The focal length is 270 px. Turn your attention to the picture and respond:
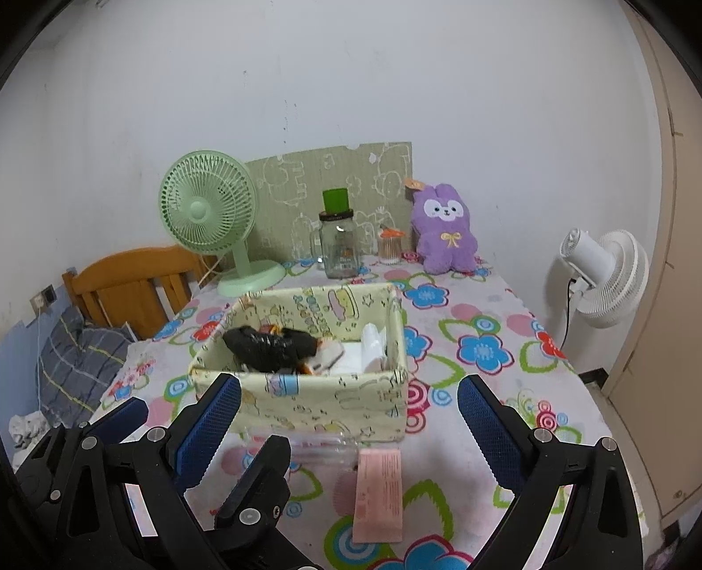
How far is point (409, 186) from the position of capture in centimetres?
60.0

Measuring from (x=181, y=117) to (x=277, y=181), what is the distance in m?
0.362

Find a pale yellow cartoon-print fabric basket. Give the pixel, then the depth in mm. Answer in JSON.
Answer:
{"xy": [316, 400], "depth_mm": 200}

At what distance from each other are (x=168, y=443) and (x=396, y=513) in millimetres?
190

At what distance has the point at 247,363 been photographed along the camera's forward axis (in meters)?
0.259

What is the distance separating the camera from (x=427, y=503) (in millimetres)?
165

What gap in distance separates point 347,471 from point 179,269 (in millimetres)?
750

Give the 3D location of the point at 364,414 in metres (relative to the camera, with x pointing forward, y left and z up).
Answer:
(0.207, -0.012, -0.107)

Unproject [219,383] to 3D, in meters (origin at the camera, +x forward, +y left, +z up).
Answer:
(0.095, 0.053, -0.039)

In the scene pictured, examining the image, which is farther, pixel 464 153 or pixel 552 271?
pixel 552 271

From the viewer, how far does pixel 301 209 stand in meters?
0.664

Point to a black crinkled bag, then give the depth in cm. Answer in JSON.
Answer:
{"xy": [271, 347], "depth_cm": 24.2}

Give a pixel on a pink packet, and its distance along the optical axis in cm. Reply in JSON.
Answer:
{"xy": [380, 497], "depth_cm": 17.2}

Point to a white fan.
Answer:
[607, 276]

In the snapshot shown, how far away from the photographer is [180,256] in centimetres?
68.3

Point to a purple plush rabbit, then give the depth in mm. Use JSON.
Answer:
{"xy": [446, 230], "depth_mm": 538}

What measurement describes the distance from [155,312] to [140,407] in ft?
2.875

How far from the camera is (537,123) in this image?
509 mm

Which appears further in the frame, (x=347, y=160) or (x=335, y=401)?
(x=347, y=160)

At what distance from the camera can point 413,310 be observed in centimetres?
43.7

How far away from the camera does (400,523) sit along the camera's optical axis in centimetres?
14.8

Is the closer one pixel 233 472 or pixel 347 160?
pixel 233 472
